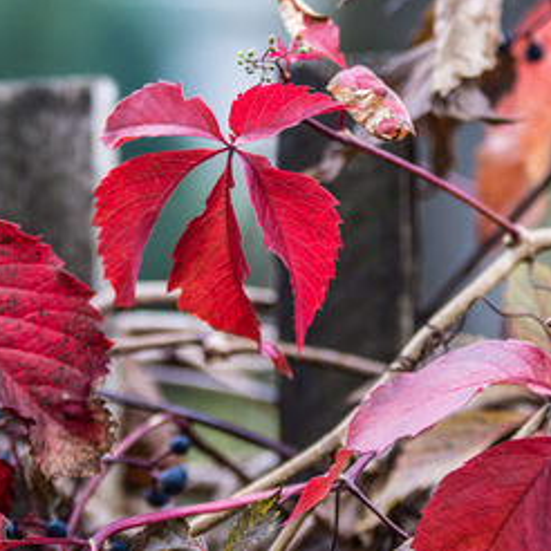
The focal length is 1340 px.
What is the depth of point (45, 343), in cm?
51.5
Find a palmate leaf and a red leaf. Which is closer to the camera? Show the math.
Palmate leaf: pixel (216, 227), depth ≈ 49.8 cm
Red leaf: pixel (451, 390), depth ≈ 43.3 cm
Compare the depths: 43.3 < 49.8
Closer: red leaf
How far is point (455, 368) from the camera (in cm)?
44.1
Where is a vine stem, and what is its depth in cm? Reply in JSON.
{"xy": [469, 299], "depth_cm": 59.7}
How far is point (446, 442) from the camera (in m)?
0.615
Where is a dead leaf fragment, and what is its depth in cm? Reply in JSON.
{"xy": [467, 23], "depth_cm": 63.3}
